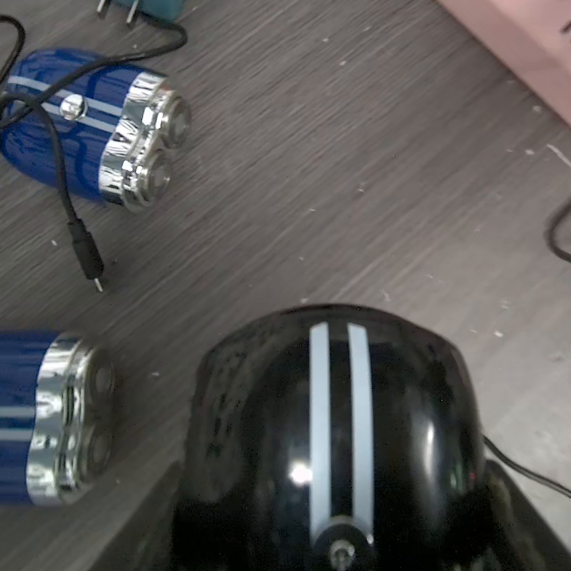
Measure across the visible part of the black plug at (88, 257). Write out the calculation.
Real size ≈ 3.0 cm
Opposite edges: (72, 220), (102, 289)
Size in pixels = √((102 - 72)² + (289 - 220)²) = 75 px
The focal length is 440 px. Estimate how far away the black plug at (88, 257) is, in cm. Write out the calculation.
Depth = focal length · real size / size in pixels = 440 · 3.0 / 75 = 17.6 cm
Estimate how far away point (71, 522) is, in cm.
17.3
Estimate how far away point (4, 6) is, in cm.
21.3
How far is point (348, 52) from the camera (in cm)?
21.7
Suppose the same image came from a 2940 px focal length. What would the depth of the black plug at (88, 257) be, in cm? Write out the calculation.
Depth = focal length · real size / size in pixels = 2940 · 3.0 / 75 = 117.6 cm
